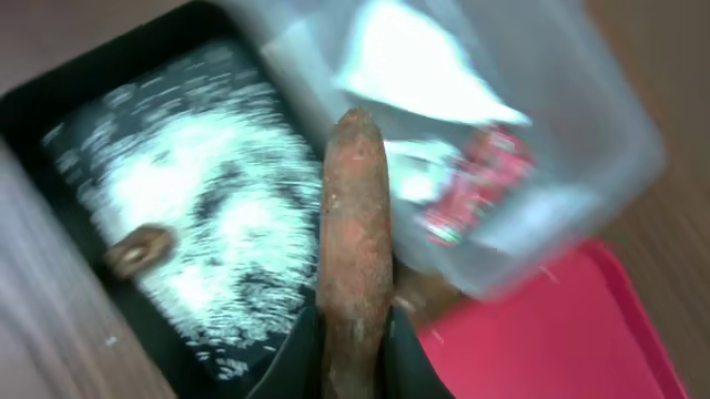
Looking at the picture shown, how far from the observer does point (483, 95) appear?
32.5 cm

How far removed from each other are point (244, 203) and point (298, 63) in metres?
0.123

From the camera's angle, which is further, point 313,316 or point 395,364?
point 313,316

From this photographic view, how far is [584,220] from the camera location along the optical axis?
0.243m

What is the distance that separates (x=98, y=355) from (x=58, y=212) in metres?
0.113

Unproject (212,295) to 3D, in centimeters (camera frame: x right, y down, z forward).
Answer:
(-11.5, 7.6, 28.9)

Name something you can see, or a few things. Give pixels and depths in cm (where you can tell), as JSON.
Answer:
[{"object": "brown carrot-shaped food stick", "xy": [355, 244], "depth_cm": 9.0}, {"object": "red wrapper", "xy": [472, 182], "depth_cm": 32.3}, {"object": "clear tub", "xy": [606, 132]}, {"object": "black tray", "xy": [44, 122], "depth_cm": 27.2}]

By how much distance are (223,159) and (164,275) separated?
4.09 inches

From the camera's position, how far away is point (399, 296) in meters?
0.322

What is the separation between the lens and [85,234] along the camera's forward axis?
263mm

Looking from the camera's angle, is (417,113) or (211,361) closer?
(211,361)

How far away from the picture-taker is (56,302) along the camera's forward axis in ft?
0.887

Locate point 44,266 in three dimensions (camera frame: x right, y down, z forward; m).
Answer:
(-0.236, 0.050, 0.271)

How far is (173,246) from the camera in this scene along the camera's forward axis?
0.932 ft

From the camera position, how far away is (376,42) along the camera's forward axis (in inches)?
12.64

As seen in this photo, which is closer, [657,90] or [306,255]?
[306,255]

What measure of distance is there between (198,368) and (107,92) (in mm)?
232

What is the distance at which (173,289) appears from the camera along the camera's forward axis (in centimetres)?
28.4
